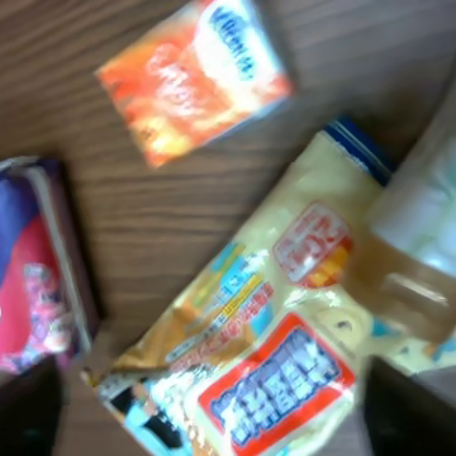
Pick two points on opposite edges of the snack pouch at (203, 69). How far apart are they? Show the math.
True span ≈ 7.3 cm
Opposite edges: (120, 113), (266, 37)
Apparent span = sqrt((266 - 120)^2 + (113 - 37)^2) = 165 px
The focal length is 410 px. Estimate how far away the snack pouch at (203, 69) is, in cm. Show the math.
Depth = focal length * true span / apparent span = 410 * 7.3 / 165 = 18.1 cm
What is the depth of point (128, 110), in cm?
18.8
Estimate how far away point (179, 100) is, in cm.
17.9
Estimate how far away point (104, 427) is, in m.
0.324
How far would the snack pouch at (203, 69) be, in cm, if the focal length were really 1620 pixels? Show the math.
Depth = focal length * true span / apparent span = 1620 * 7.3 / 165 = 71.7 cm
